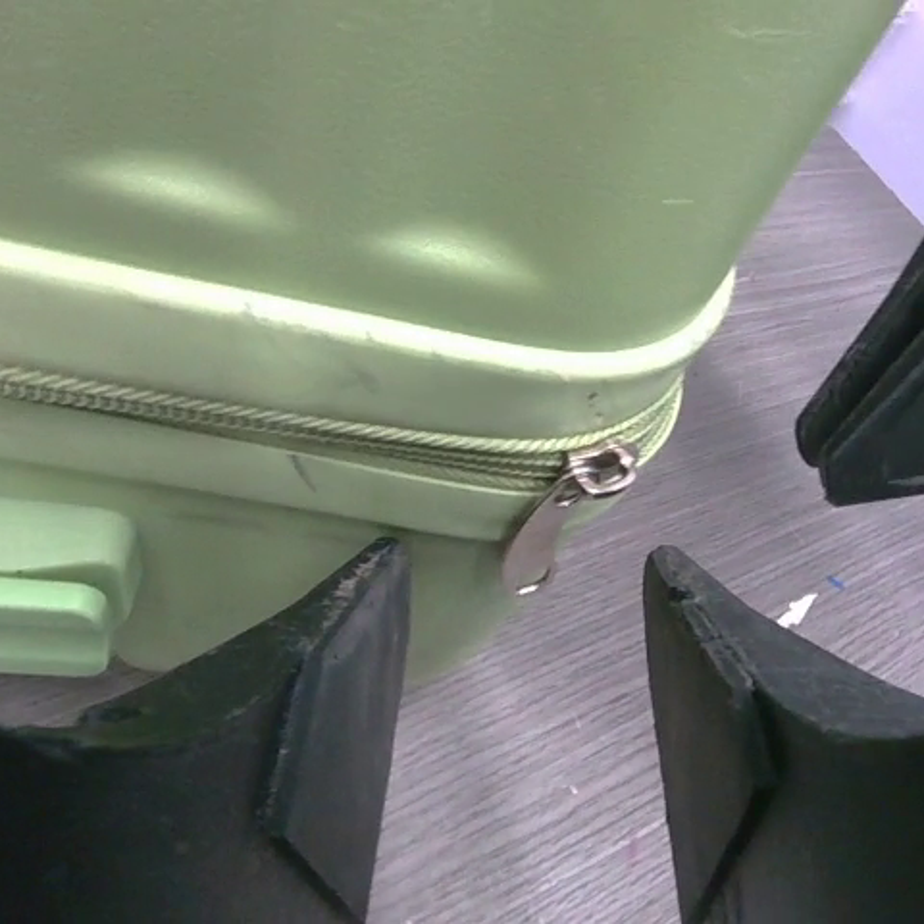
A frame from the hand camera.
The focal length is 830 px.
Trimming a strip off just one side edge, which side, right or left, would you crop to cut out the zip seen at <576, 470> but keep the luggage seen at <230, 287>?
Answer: right
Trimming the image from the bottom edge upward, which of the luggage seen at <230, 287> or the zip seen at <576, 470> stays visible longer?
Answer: the luggage
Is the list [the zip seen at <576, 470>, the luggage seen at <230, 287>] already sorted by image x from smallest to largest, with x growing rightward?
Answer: no
